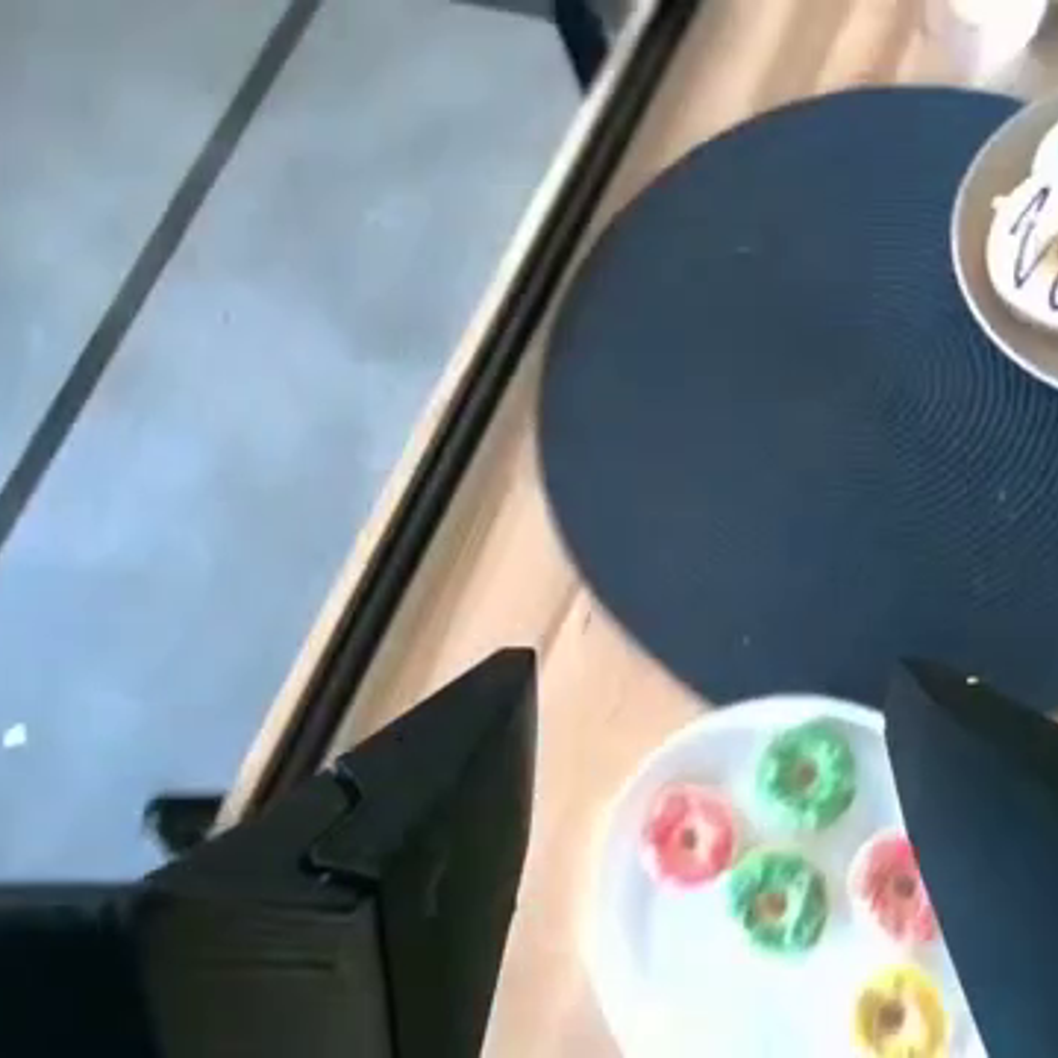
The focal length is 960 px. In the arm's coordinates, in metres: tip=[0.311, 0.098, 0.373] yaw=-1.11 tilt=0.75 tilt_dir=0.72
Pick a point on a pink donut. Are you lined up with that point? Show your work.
Pink donut: at (686, 821)
Spot straight below the gripper: (857, 858)
Offset right in the picture ≈ -0.078 m
Offset up in the picture ≈ 0.018 m
Picture right, in the arm's axes = (cos(yaw), sin(yaw)) = (cos(-1.11), sin(-1.11)) = (0.445, -0.896)
Picture up, in the arm's axes = (-sin(yaw), cos(yaw)) = (0.896, 0.445)
Move = offset right × picture right + offset up × picture up = -0.078 × (0.445, -0.896) + 0.018 × (0.896, 0.445) = (-0.019, 0.078) m
New position = tip + move = (0.311, 0.098) + (-0.019, 0.078) = (0.292, 0.176) m
Length of the move = √((-0.019)² + 0.078²) = 0.080 m
Lined up (within 0.02 m)? 0.080 ≥ 0.02, so no
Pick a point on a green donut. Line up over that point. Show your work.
Green donut: at (777, 886)
Spot straight below the gripper: (857, 858)
Offset right in the picture ≈ -0.037 m
Offset up in the picture ≈ -0.012 m
Picture right, in the arm's axes = (cos(yaw), sin(yaw)) = (cos(-1.11), sin(-1.11)) = (0.445, -0.896)
Picture up, in the arm's axes = (-sin(yaw), cos(yaw)) = (0.896, 0.445)
Move = offset right × picture right + offset up × picture up = -0.037 × (0.445, -0.896) + (-0.012) × (0.896, 0.445) = (-0.027, 0.028) m
New position = tip + move = (0.311, 0.098) + (-0.027, 0.028) = (0.284, 0.126) m
Length of the move = √((-0.027)² + 0.028²) = 0.039 m
Lined up already (within 0.02 m)? 0.039 ≥ 0.02, so no
